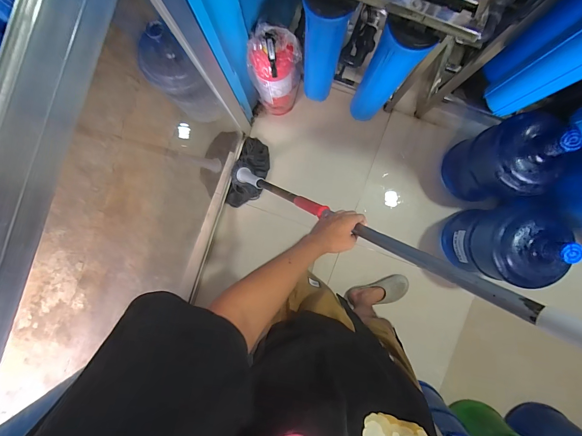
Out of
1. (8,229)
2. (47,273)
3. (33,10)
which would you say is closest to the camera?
(33,10)

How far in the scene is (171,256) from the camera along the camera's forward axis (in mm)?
1312

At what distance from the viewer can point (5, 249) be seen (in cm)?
34.9

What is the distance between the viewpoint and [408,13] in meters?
0.613

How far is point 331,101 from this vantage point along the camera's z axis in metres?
1.320

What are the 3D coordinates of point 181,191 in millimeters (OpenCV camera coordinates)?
(-469, -112, 1299)

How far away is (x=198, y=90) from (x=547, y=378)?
203.0 cm

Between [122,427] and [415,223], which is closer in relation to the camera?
[122,427]

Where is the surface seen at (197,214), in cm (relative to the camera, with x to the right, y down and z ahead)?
(-39.8, -1.4, 129.2)

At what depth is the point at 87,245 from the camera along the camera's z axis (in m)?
1.303

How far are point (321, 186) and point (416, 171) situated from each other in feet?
1.470

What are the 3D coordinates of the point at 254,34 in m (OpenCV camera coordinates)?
(-0.107, -0.543, 0.901)

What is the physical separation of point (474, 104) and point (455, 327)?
918 mm

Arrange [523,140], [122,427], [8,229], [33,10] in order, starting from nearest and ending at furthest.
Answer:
[122,427]
[33,10]
[8,229]
[523,140]

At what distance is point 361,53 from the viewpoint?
1.123 m

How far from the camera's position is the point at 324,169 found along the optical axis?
1281 millimetres

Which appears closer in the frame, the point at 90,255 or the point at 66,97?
the point at 66,97

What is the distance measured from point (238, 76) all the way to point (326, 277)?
0.826 meters

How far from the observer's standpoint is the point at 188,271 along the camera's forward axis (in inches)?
51.05

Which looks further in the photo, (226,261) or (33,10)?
(226,261)

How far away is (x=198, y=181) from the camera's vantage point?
1281 millimetres

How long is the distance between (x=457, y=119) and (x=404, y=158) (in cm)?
26.2

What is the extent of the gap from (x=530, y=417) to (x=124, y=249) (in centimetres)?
185.0
